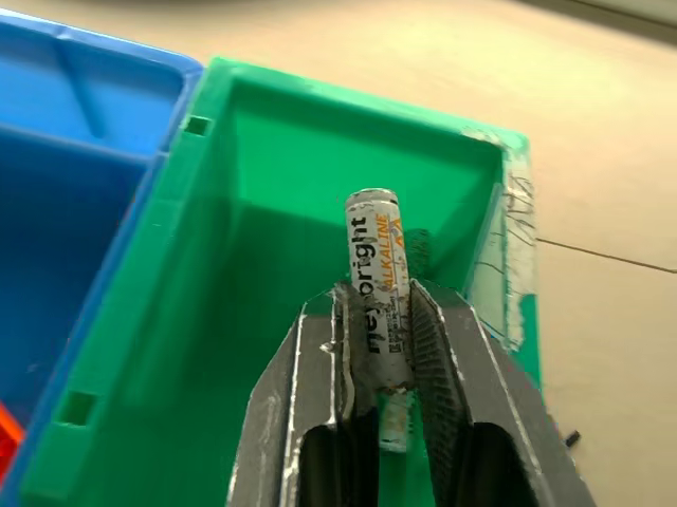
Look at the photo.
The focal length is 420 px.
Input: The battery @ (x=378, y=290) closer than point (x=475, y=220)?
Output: yes
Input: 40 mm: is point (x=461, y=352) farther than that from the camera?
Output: yes
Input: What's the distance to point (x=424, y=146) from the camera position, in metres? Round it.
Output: 0.15 m
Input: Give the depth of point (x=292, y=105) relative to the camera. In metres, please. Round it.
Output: 0.14 m
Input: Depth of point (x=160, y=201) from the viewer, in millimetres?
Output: 119 mm
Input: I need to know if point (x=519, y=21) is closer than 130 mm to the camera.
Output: no
